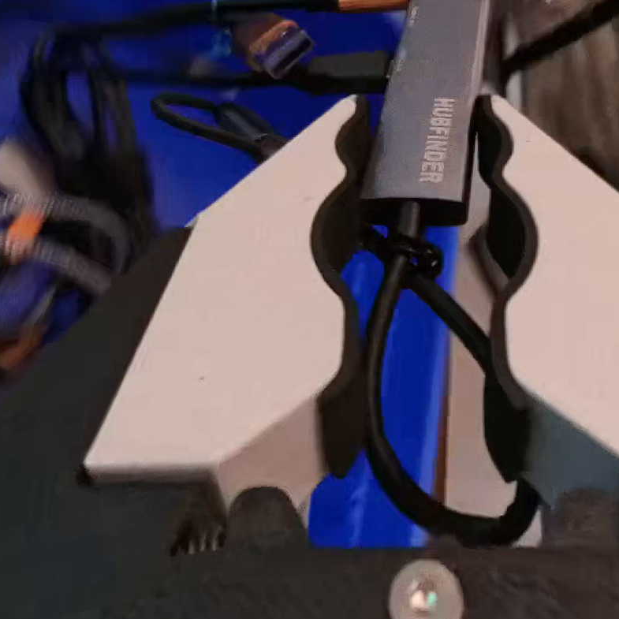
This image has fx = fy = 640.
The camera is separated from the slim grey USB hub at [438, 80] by 0.128 m.
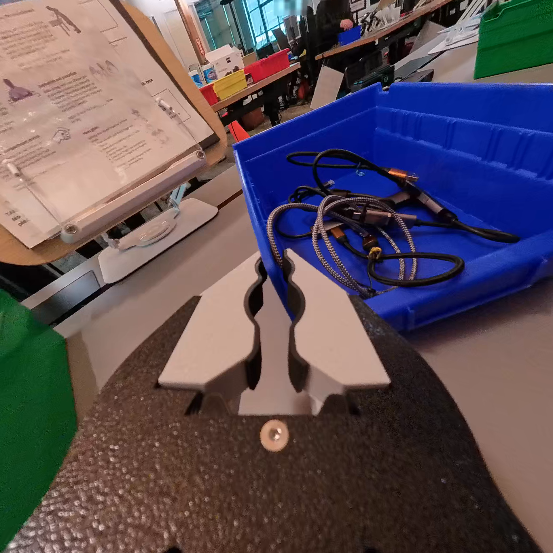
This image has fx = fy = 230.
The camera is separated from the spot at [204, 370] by 0.067 m.
